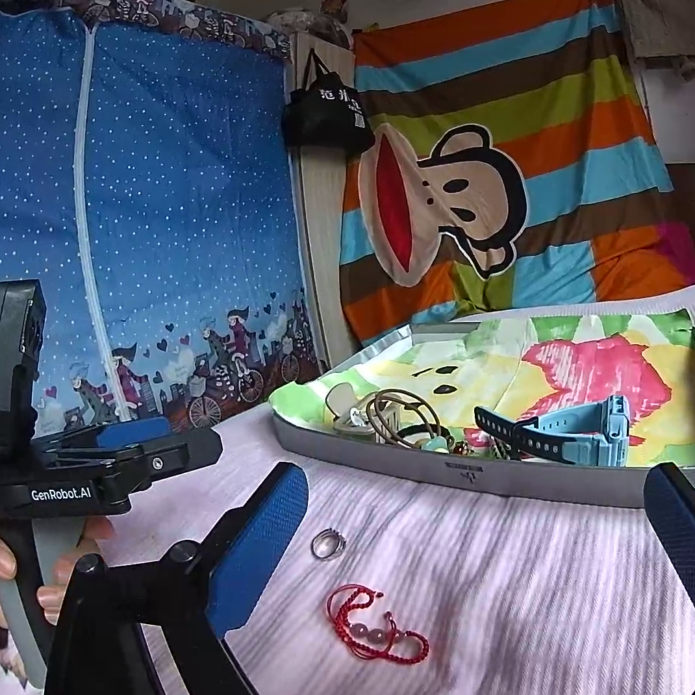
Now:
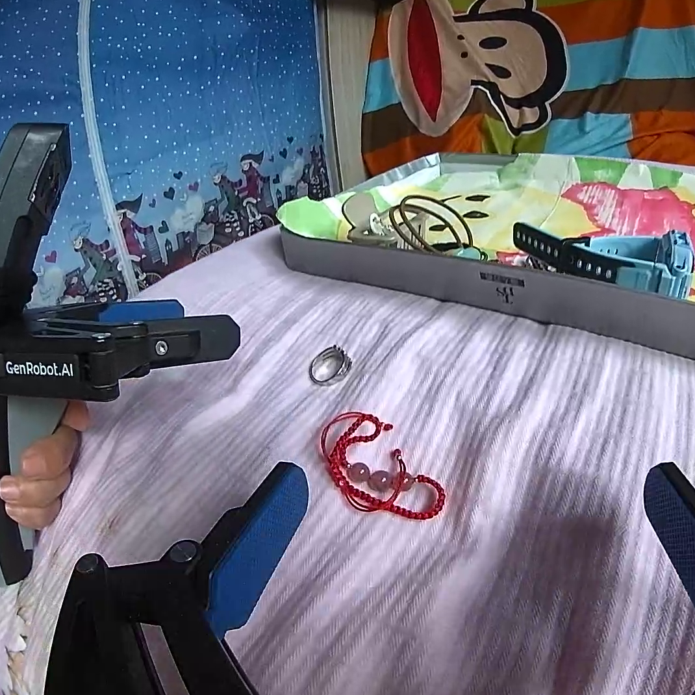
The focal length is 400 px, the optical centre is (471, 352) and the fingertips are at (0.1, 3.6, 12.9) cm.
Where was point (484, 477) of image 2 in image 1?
[458, 630]
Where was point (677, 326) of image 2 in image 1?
[617, 487]
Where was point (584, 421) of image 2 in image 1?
[537, 580]
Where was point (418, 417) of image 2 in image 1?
[403, 587]
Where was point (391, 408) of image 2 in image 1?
[381, 581]
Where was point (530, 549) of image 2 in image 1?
[497, 679]
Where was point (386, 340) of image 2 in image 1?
[372, 523]
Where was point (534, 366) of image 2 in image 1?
[495, 539]
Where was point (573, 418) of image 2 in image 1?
[527, 579]
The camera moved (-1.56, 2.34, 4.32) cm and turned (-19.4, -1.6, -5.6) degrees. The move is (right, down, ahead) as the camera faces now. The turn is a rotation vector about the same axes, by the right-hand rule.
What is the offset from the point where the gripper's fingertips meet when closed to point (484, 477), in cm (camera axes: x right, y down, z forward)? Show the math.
Same point in image 1: (458, 630)
Lens distortion: too large to triangulate
Estimated depth ~ 14.0 cm
Right of the camera = (x - centre x) * depth / focal length = (484 - 471) * 14.0 / 400 = 0.5 cm
Down from the camera = (y - centre y) * depth / focal length = (477 - 352) * 14.0 / 400 = 4.4 cm
From the fingertips = (right, down, depth) - fingertips = (0.5, 4.4, 14.0) - (0.1, 3.6, 12.9) = (0.4, 0.8, 1.1) cm
If I closed now, would that point be between the fingertips? maybe
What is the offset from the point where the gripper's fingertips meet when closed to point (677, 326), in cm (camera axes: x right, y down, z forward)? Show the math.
Same point in image 1: (617, 487)
Lens distortion: too large to triangulate
Estimated depth ~ 16.7 cm
Right of the camera ~ 9.5 cm
Down from the camera ~ -1.2 cm
From the fingertips = (right, down, depth) - fingertips = (9.5, -1.2, 16.7) - (0.1, 3.6, 12.9) = (9.4, -4.8, 3.8) cm
If I closed now, would that point be between the fingertips? no
